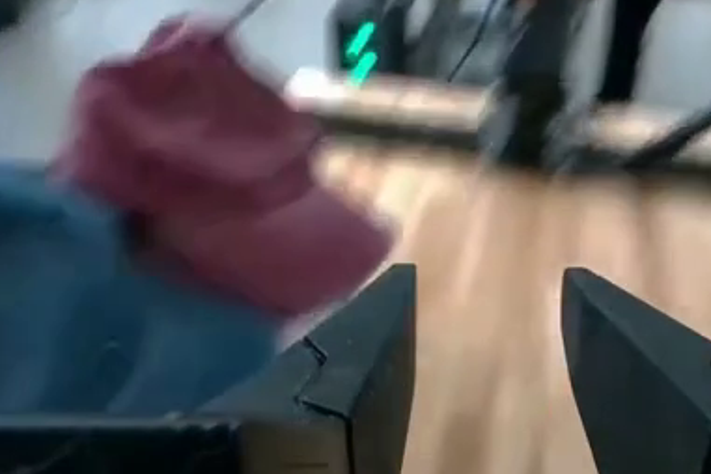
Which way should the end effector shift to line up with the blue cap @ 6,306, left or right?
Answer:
Hmm, left.
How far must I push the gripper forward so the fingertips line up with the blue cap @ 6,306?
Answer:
0.161 m ahead.
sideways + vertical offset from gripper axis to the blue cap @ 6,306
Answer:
Move 0.222 m left and 0.095 m down.
